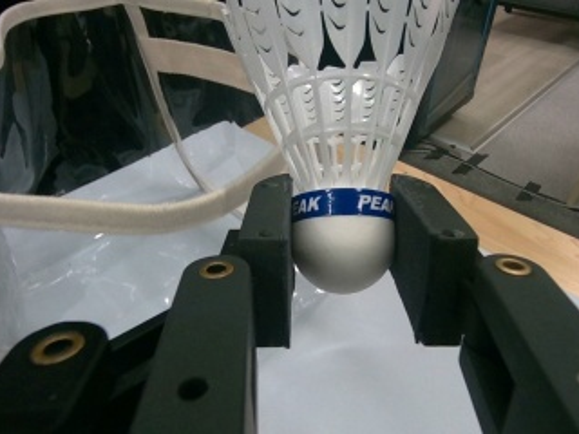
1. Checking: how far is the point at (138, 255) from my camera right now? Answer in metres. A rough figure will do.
0.38 metres
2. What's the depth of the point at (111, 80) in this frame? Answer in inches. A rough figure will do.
14 inches
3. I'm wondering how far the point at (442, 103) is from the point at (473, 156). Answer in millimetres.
274 millimetres
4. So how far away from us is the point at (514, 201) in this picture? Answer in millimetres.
1446 millimetres
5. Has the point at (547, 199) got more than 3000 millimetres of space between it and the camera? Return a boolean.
false
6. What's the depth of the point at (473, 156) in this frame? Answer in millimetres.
1674 millimetres
